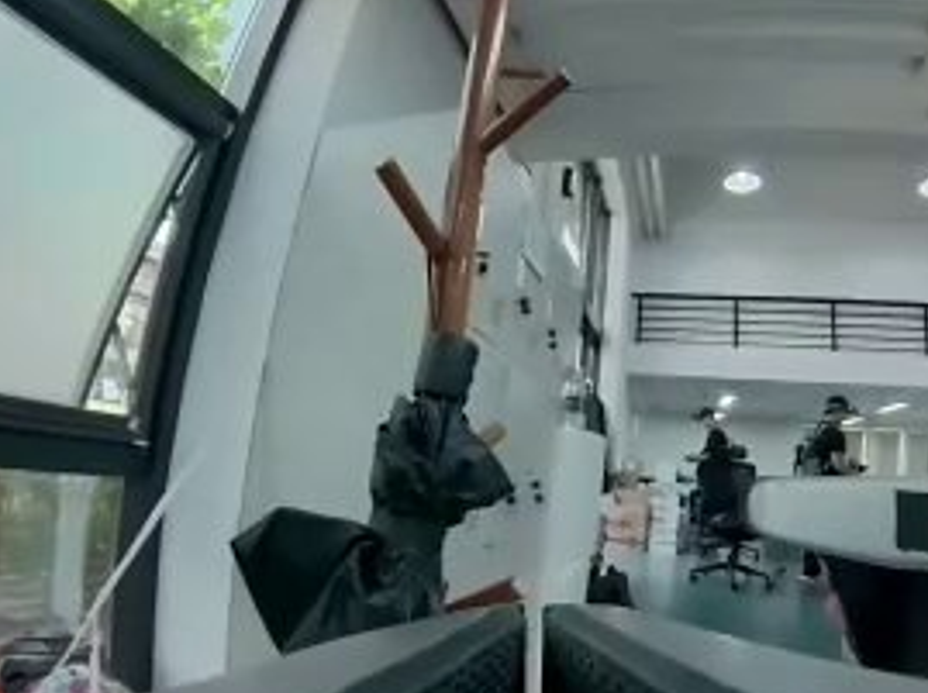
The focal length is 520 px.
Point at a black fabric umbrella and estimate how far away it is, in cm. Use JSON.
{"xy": [322, 577], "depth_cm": 26.0}
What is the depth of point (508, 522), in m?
1.25
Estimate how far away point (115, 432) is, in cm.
95.3
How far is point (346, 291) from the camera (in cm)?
99.8
